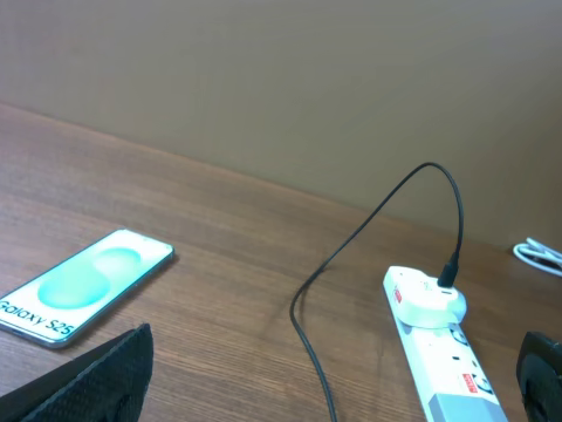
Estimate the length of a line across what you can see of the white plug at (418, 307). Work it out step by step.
Actual size ≈ 5.3 cm
Opposite edges: (411, 325), (432, 278)
Size in pixels = √((432 - 411)² + (325 - 278)²) = 51 px
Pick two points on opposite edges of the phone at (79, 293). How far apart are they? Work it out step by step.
Actual size ≈ 14.5 cm
Opposite edges: (14, 332), (165, 244)
Size in pixels = √((165 - 14)² + (332 - 244)²) = 175 px
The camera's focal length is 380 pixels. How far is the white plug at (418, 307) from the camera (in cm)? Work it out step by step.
Depth = focal length · actual size / size in pixels = 380 · 5.3 / 51 = 39.5 cm
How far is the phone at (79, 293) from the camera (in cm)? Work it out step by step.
Depth = focal length · actual size / size in pixels = 380 · 14.5 / 175 = 31.5 cm
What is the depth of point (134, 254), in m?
0.374
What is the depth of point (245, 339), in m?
0.330
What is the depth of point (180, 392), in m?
0.271
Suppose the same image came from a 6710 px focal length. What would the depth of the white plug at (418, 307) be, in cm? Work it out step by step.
Depth = focal length · actual size / size in pixels = 6710 · 5.3 / 51 = 697.3 cm
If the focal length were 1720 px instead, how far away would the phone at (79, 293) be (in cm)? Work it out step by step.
Depth = focal length · actual size / size in pixels = 1720 · 14.5 / 175 = 142.5 cm
